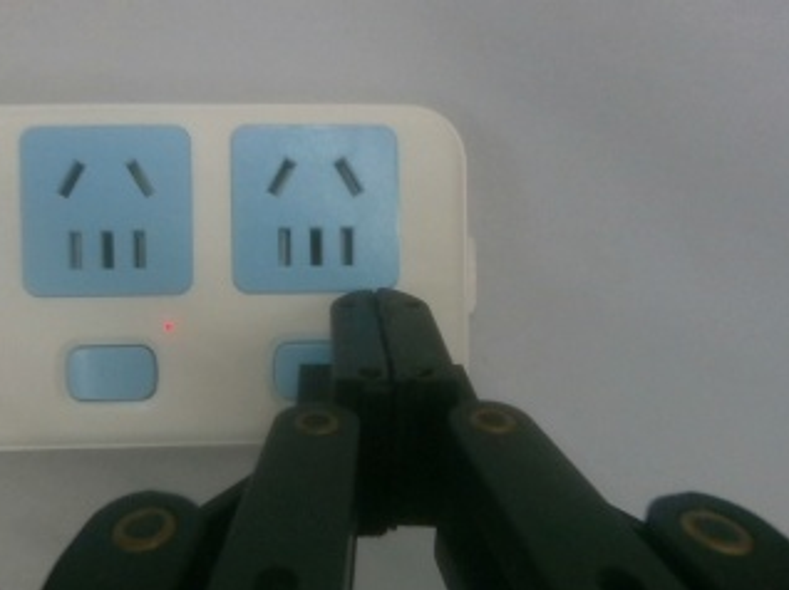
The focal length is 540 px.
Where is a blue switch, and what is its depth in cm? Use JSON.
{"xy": [110, 373], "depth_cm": 10.9}
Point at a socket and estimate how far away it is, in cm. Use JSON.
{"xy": [316, 209], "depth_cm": 11.0}
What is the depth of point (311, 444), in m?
0.07
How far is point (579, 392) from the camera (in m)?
0.15
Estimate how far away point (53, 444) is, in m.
0.11
